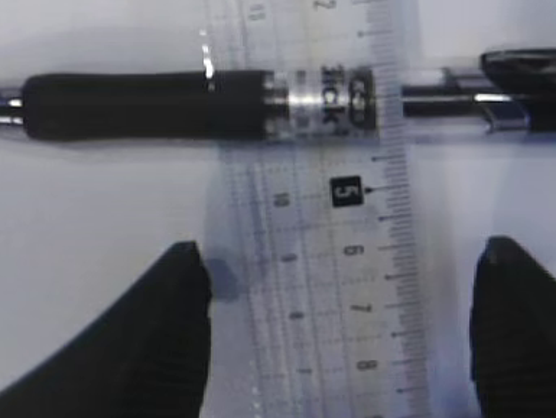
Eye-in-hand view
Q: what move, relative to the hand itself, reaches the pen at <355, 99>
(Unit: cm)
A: Right by 0.3cm; up by 2.9cm; forward by 0.3cm.
